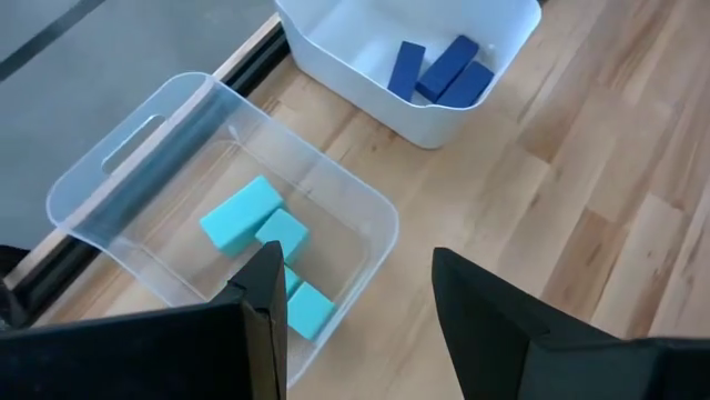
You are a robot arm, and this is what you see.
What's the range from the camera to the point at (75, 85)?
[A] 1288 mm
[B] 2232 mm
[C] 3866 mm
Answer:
A
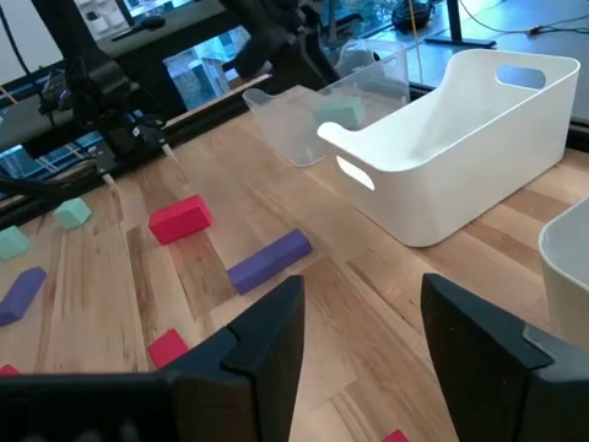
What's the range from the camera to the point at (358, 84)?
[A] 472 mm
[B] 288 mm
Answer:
A
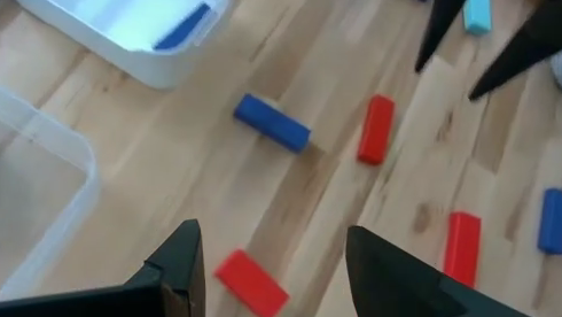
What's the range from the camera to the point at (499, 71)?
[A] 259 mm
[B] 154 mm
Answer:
A
